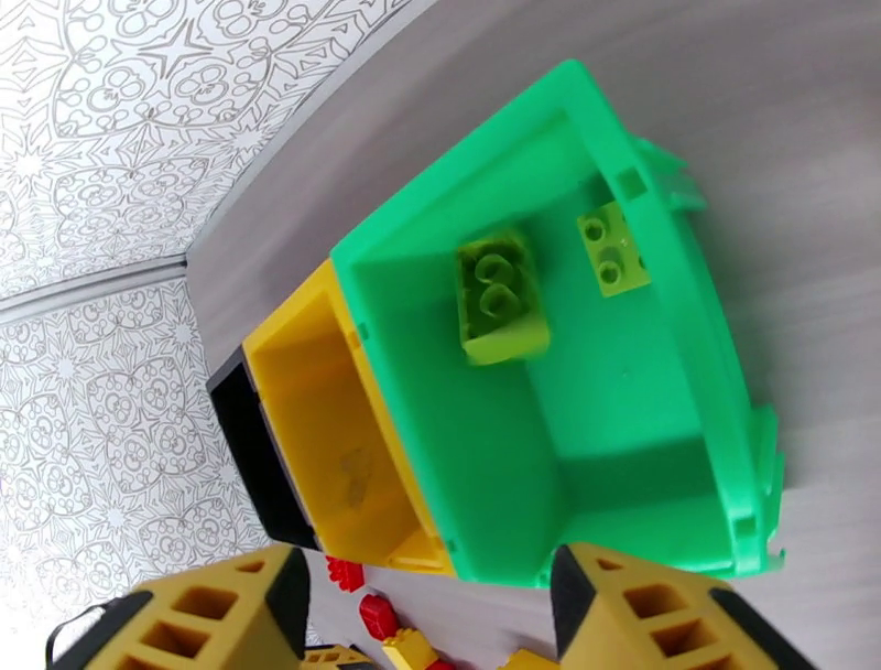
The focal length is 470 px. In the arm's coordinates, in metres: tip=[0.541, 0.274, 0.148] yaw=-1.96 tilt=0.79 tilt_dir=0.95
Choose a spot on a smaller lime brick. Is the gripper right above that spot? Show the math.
Smaller lime brick: pixel (612, 252)
Spot straight below the gripper: (654, 391)
Offset right in the image: about -0.016 m
Offset up in the image: about 0.056 m
Image right, in the arm's axes = (cos(yaw), sin(yaw)) = (cos(-1.96), sin(-1.96)) = (-0.379, -0.925)
Image up, in the arm's axes = (-sin(yaw), cos(yaw)) = (0.925, -0.379)
Move = offset right * image right + offset up * image up = -0.016 * (-0.379, -0.925) + 0.056 * (0.925, -0.379) = (0.058, -0.006) m
Target = tip + move = (0.541, 0.274) + (0.058, -0.006) = (0.599, 0.268) m
Length of the move = sqrt(0.058^2 + (-0.006)^2) = 0.058 m
Lined up (within 0.02 m)? 0.058 >= 0.02, so no
